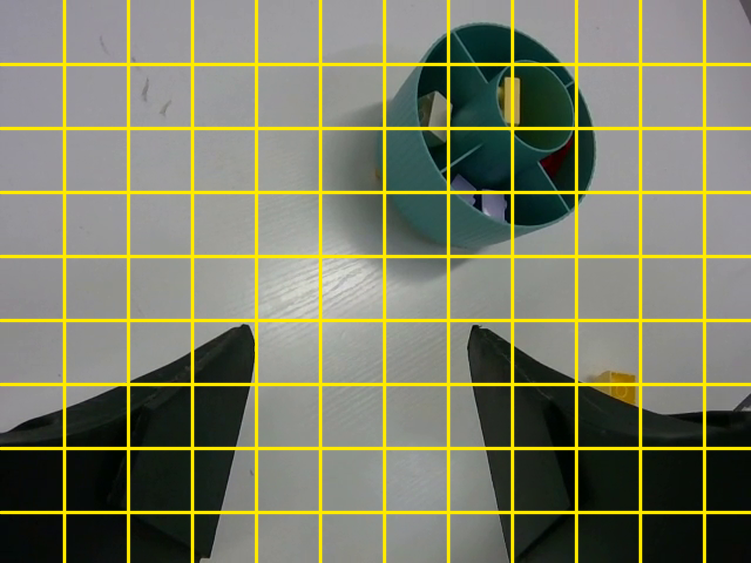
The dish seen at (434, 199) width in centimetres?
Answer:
15 centimetres
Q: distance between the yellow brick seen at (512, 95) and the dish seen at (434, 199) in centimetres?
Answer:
8 centimetres
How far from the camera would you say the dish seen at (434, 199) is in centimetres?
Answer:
31 centimetres
